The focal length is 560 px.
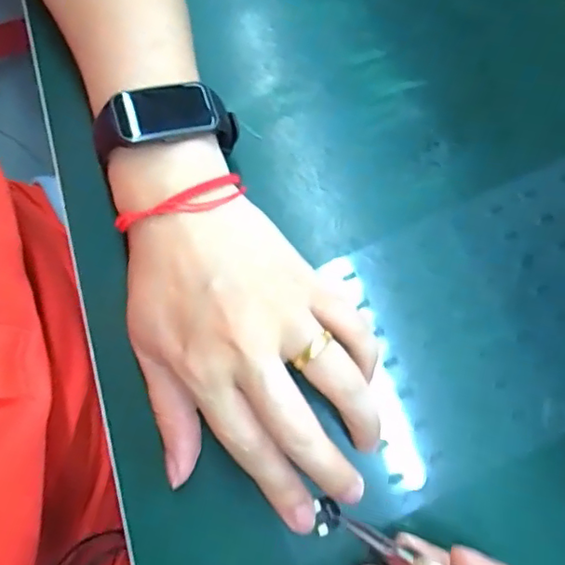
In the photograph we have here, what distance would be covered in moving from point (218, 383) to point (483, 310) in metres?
0.13

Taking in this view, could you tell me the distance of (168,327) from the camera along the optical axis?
230 millimetres

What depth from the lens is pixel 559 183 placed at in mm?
279

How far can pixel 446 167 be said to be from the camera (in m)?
0.28

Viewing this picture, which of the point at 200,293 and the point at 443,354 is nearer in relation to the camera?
the point at 200,293

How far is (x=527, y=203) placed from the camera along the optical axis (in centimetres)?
27.8

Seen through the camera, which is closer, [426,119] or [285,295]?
[285,295]

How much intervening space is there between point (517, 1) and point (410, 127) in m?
0.11

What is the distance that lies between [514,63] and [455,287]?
14.2 cm

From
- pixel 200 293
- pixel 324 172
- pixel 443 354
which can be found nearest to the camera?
pixel 200 293

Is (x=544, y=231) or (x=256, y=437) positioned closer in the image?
(x=256, y=437)

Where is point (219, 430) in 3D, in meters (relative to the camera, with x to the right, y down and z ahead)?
(-0.025, 0.057, 0.230)

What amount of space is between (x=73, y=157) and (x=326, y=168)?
13.4 centimetres

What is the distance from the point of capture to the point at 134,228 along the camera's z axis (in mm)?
242

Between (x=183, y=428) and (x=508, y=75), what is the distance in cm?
25.5

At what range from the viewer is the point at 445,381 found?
0.27 m

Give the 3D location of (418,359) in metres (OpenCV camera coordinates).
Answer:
(0.064, 0.035, 0.270)

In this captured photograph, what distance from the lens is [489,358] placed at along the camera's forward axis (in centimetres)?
26.8

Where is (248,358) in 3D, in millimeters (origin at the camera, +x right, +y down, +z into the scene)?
(-13, 28, 217)

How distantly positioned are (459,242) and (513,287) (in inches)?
1.31

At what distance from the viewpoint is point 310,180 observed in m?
0.30

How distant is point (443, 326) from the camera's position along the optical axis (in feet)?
0.89

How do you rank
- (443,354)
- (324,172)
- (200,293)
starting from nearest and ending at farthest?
(200,293)
(443,354)
(324,172)
